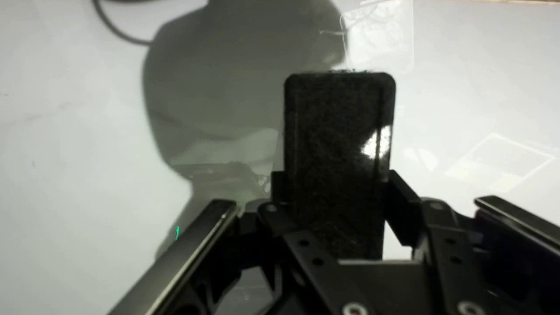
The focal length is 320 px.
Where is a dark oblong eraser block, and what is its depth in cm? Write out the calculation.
Pixel: (339, 103)
Opposite edges: (284, 165), (388, 165)
Apparent size = 388 - 284 = 104 px
True size: about 4.9 cm
Depth = focal length * true size / apparent size = 320 * 4.9 / 104 = 15.1 cm
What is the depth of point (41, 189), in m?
0.302
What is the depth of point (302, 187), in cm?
15.3
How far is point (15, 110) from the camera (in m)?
0.332
